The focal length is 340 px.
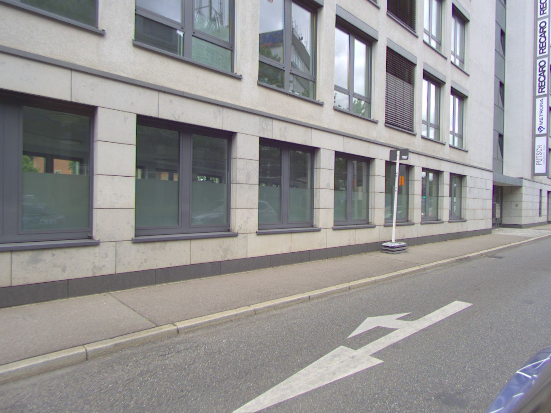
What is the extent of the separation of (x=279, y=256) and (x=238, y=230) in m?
1.28

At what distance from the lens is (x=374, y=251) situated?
10.3 metres

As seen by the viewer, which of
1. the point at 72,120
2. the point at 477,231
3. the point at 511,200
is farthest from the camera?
the point at 511,200

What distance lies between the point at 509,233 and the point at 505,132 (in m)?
9.99

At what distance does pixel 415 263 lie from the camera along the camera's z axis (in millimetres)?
8793

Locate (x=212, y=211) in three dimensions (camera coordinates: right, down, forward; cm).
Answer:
(-127, 11, 679)

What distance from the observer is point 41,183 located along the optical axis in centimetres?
474

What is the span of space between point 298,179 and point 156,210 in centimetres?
375

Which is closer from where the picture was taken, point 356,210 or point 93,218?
point 93,218

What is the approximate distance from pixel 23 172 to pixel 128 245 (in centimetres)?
177

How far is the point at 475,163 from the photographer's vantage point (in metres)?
16.8

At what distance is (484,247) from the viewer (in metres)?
12.5

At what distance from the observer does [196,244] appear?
6271mm

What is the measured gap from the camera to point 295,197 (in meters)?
8.49

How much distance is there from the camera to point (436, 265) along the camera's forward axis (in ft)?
29.6

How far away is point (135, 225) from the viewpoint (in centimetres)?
563

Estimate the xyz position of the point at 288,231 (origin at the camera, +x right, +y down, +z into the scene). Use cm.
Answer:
(28, 57, 797)

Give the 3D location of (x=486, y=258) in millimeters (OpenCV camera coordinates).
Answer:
(6229, 1472, 10593)

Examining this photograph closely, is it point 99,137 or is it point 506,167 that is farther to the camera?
point 506,167

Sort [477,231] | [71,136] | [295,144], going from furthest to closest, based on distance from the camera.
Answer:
1. [477,231]
2. [295,144]
3. [71,136]

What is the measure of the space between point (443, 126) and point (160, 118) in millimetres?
12556

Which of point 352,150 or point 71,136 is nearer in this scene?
point 71,136

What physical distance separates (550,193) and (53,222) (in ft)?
117
